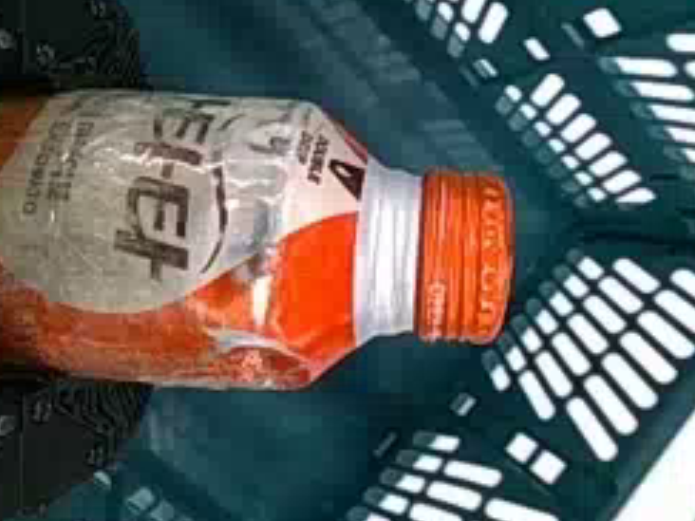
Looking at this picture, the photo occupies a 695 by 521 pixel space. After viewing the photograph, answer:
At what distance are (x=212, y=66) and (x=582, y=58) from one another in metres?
0.19

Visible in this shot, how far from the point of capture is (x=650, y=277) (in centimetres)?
30.8

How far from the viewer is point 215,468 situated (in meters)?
0.36

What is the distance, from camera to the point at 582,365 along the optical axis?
30.4cm

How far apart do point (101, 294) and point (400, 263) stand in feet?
0.20

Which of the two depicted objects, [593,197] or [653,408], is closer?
[653,408]

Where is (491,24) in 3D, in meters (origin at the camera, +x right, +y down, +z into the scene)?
(0.070, -0.114, 0.289)

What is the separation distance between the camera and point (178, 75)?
324 mm

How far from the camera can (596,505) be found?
0.24m

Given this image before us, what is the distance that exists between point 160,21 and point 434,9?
0.14 metres

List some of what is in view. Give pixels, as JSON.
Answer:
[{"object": "orange-capped bottle", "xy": [274, 246]}]

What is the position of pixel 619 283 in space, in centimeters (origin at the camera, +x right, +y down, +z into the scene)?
(14.6, 1.2, 32.4)

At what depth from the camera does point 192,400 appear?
1.144 ft

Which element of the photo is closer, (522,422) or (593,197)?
(522,422)

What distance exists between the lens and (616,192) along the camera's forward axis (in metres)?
0.33

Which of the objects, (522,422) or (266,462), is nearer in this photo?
(522,422)

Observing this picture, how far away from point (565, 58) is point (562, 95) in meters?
0.03

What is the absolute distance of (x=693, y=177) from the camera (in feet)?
0.89
